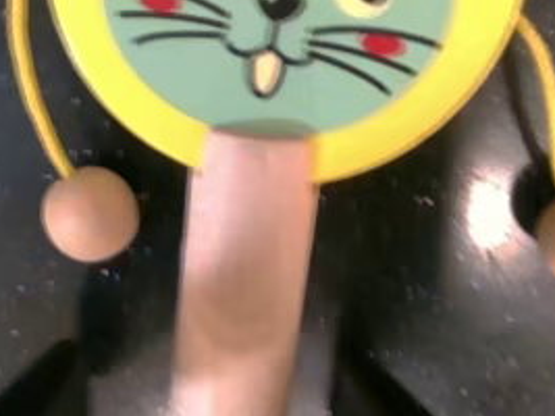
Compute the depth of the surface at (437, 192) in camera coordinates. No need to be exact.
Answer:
Roughly 3 inches.
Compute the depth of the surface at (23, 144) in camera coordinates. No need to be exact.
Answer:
Roughly 3 inches.
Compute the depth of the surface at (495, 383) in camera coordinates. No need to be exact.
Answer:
Roughly 4 inches.
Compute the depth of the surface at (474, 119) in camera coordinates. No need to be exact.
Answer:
Roughly 3 inches.
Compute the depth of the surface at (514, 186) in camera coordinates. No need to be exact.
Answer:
Roughly 3 inches.
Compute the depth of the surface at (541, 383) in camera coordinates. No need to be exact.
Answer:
Roughly 4 inches.
